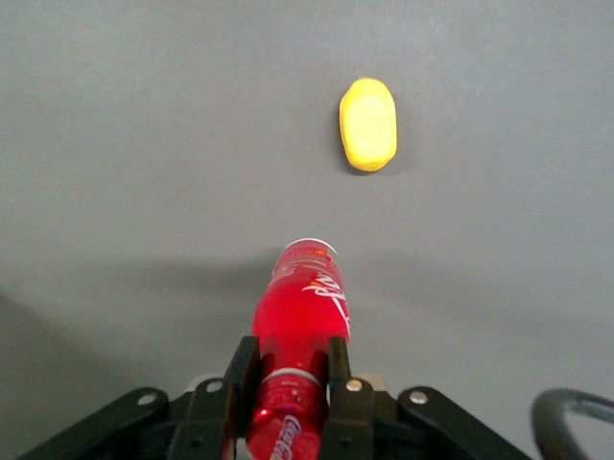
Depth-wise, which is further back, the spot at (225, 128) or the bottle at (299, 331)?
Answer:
the spot at (225, 128)
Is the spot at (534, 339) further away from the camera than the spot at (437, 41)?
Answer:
yes
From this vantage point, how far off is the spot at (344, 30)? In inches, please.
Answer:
13.6 inches
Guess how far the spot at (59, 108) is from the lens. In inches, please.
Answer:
14.5 inches
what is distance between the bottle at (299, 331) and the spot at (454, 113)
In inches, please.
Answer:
11.5 inches
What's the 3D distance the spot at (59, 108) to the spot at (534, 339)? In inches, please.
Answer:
22.2 inches
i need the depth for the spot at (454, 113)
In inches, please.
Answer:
14.2 inches
